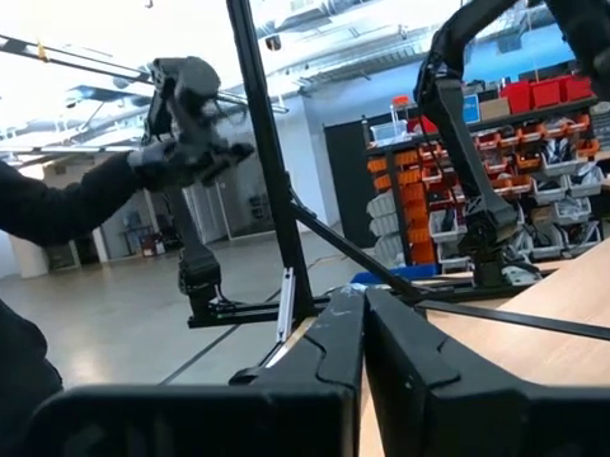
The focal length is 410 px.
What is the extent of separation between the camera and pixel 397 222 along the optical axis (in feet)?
9.66

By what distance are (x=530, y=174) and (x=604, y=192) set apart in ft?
1.66

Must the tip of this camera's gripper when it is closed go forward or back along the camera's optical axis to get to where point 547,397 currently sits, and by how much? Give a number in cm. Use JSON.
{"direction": "back", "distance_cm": 7.5}

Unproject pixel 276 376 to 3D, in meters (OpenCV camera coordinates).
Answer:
(-0.004, 0.022, 0.061)

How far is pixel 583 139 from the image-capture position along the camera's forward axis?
7.259ft

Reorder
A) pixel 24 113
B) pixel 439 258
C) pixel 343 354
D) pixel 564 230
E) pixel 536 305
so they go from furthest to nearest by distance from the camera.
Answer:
pixel 24 113 > pixel 439 258 > pixel 564 230 > pixel 536 305 > pixel 343 354

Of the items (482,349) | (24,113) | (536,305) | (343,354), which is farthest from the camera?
(24,113)

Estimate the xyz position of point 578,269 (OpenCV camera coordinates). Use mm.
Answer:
(245, 37, 356)

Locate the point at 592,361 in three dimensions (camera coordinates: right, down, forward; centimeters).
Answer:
(15.5, 7.2, 21.4)

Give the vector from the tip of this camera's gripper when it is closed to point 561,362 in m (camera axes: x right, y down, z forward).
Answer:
(0.127, 0.054, 0.111)

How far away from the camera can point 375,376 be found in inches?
3.42

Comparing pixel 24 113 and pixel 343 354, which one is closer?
pixel 343 354

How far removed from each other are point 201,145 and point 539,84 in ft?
7.53

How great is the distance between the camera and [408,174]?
2.77 m

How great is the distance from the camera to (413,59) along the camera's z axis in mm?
5177

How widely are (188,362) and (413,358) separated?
10.644 ft

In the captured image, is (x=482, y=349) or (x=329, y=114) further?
(x=329, y=114)

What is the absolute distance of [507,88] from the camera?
226.9cm

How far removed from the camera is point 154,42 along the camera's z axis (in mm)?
4355

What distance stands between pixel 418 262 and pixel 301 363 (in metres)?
2.94

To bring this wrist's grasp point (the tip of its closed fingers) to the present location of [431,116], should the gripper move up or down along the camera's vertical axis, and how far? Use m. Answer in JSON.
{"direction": "up", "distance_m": 0.223}

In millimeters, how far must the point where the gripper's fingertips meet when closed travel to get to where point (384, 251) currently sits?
3059

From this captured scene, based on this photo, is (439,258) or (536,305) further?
(439,258)

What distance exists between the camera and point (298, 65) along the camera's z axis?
17.145 ft

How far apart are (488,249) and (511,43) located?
4791 mm

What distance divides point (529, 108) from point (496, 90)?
8.85 inches

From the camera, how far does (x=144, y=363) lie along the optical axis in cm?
320.5
